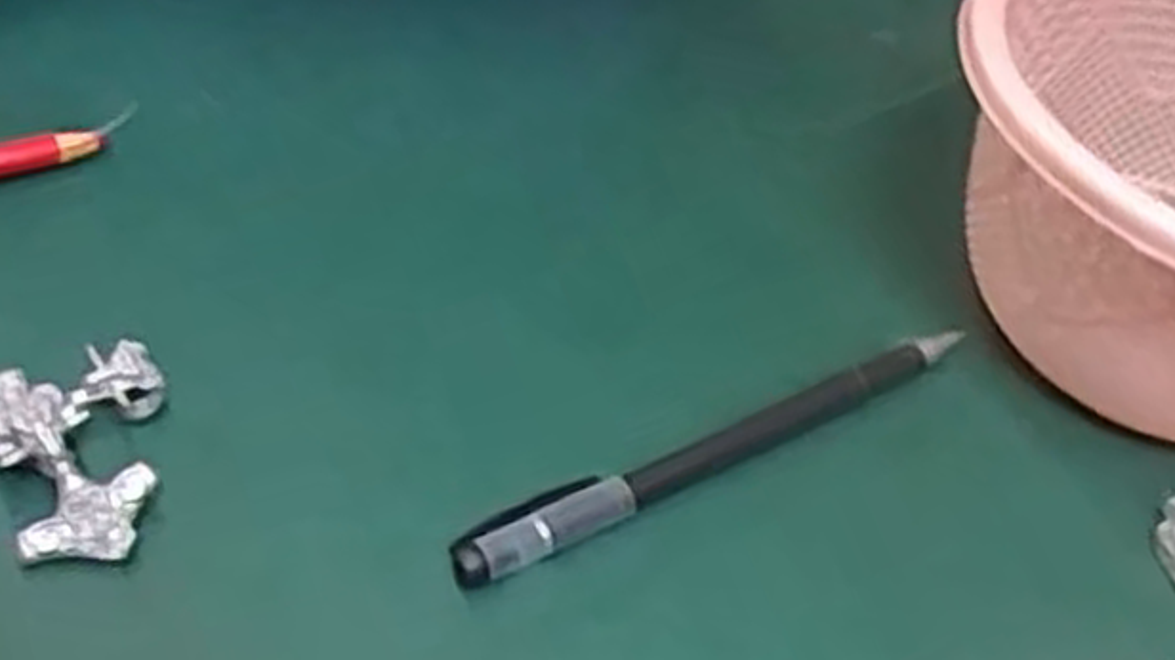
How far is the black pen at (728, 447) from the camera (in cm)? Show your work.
Edges: (453, 567), (964, 334)
Actual size across the line of sight ≈ 13.8 cm
Size in the image = sqrt((964 - 453)^2 + (567 - 334)^2) = 562 px
Focal length ≈ 1450 px
Depth = focal length * actual size / size in the image = 1450 * 13.8 / 562 = 35.6 cm
